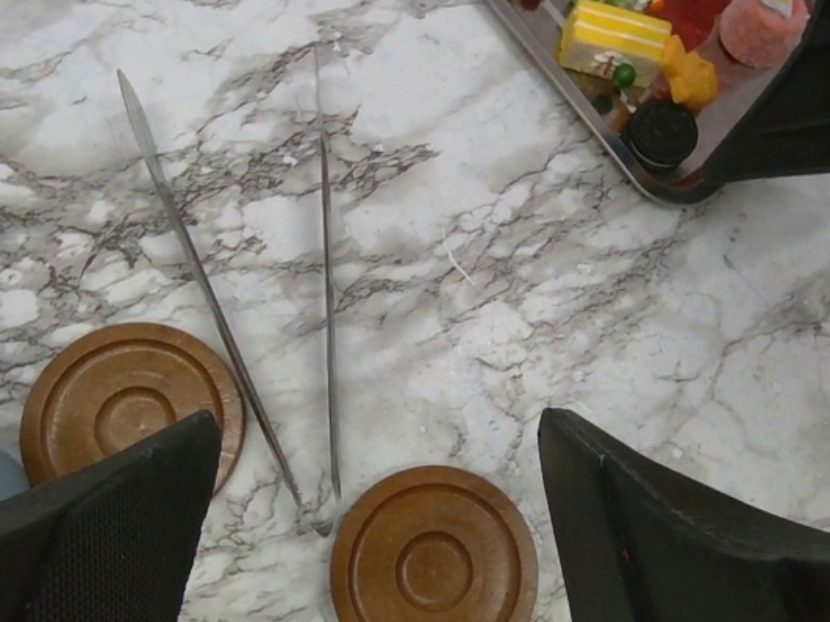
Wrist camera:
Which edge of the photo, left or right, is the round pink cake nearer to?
Right.

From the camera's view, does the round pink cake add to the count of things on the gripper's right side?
Yes.

